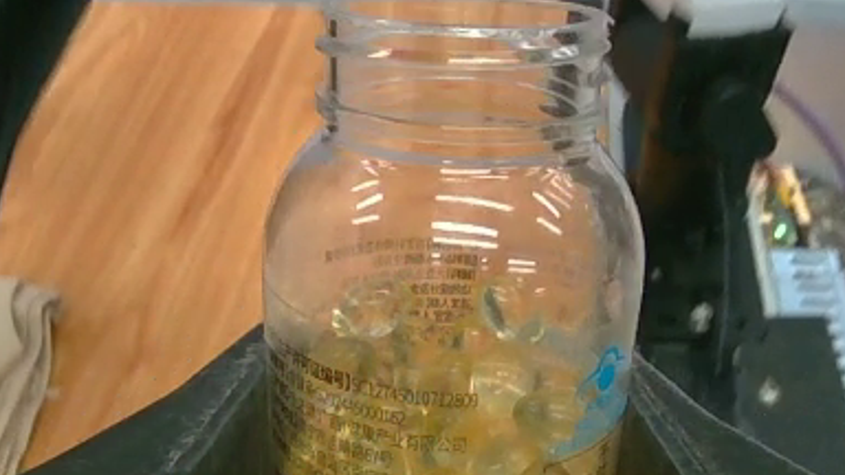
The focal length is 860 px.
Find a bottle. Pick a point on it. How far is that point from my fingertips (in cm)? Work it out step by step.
Where the fingertips would meet: pixel (447, 354), depth ~ 14.9 cm
Bottle: pixel (454, 240), depth ~ 9.4 cm
Forward = object depth - fingertip depth = 9.4 - 14.9 = -5.5 cm
Right of the fingertips ~ 0.1 cm
Down from the fingertips ~ -1.9 cm
Total distance = sqrt(forward**2 + right**2 + down**2) = sqrt((-5.5)**2 + 0.1**2 + (-1.9)**2) = 5.8 cm
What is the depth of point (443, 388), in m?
0.10
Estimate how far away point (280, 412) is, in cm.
11.1
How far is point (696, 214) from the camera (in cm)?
46.0
